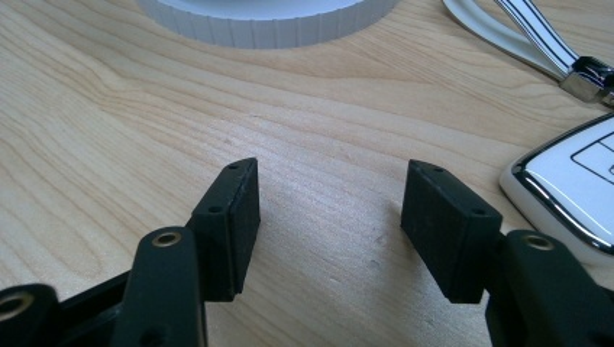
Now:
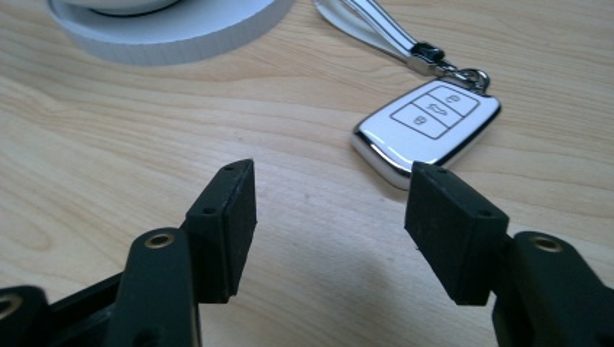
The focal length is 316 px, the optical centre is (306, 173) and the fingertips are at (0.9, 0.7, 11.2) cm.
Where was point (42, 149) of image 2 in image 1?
[99, 137]
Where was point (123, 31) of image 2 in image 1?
[210, 2]
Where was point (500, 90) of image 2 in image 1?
out of view
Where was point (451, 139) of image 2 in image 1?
out of view
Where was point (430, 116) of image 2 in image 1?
out of view
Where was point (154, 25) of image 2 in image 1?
out of view
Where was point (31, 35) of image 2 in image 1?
out of view
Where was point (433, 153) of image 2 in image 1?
out of view
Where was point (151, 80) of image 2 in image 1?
[234, 65]
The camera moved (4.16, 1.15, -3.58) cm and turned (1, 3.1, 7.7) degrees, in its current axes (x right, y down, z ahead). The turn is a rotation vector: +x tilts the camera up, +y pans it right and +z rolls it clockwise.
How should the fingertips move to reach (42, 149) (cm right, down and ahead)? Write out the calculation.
Same point in image 1: (99, 137)
Lens distortion: small
Corrected for the turn = (99, 137) rotated by (-1, -3.1, -7.7) degrees = (71, 172)
Shift in x = 71 - 42 = 29 px
Pixels from centre = 71 - 306 = -235 px
Depth = (focal length * move right - pixels from centre * move ahead) / shift = (316 * 4.16 - (-235) * (-3.58)) / 29 = (1314.56 - 841.3) / 29 = 473.26 / 29 = 16.3 cm
Right of the camera ~ -13.8 cm
Down from the camera ~ -1.2 cm
From the fingertips = (right, down, depth) - fingertips = (-13.8, -1.2, 16.3) - (0.9, 0.7, 11.2) = (-14.7, -1.9, 5.1) cm
Between the fingers? no
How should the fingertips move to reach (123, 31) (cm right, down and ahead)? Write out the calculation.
Same point in image 1: (210, 2)
Lens distortion: small
Corrected for the turn = (210, 2) rotated by (-1, -3.1, -7.7) degrees = (170, 21)
Shift in x = 170 - 123 = 47 px
Pixels from centre = 170 - 306 = -136 px
Depth = (focal length * move right - pixels from centre * move ahead) / shift = (316 * 4.16 - (-136) * (-3.58)) / 47 = (1314.56 - 486.88) / 47 = 827.68 / 47 = 17.6 cm
Right of the camera ~ -10.3 cm
Down from the camera ~ -8.0 cm
From the fingertips = (right, down, depth) - fingertips = (-10.3, -8.0, 17.6) - (0.9, 0.7, 11.2) = (-11.2, -8.7, 6.4) cm
Between the fingers? no
